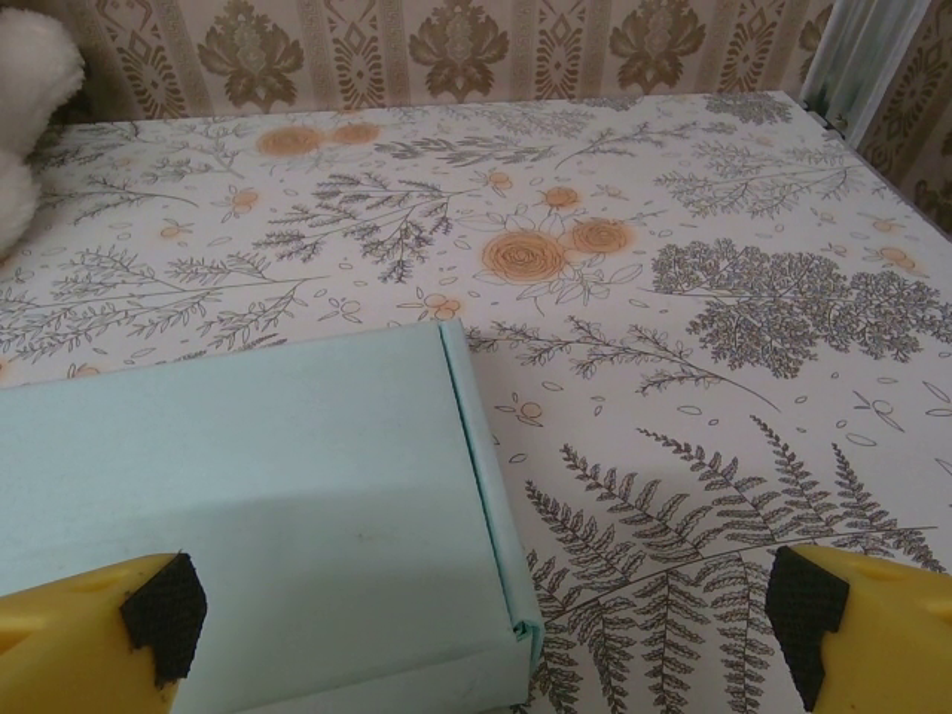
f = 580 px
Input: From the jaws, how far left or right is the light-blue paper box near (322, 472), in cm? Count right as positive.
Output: -4.1
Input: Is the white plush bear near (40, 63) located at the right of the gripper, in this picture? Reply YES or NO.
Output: NO.
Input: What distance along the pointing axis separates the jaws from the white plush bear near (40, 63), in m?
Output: 0.300
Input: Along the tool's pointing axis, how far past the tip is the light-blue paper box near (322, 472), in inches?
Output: 2.1
